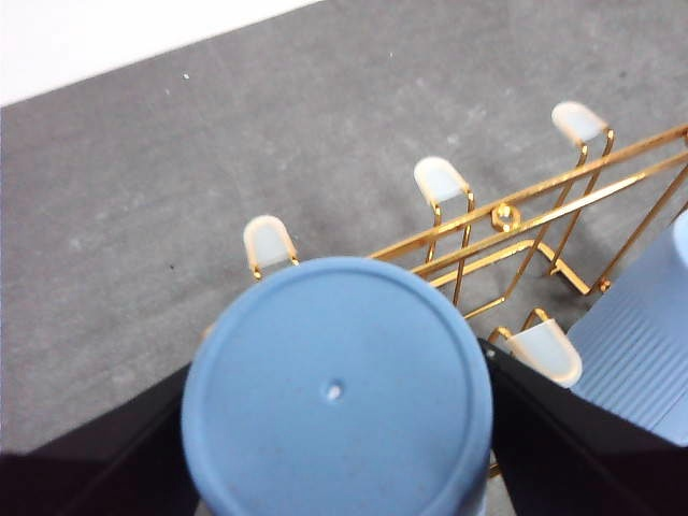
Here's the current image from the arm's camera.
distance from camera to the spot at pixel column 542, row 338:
184 mm
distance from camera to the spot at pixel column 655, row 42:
499 mm
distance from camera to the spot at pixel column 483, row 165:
425 mm
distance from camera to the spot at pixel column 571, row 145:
430 mm
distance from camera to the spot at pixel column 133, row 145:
469 mm
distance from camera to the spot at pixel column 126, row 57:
523 mm
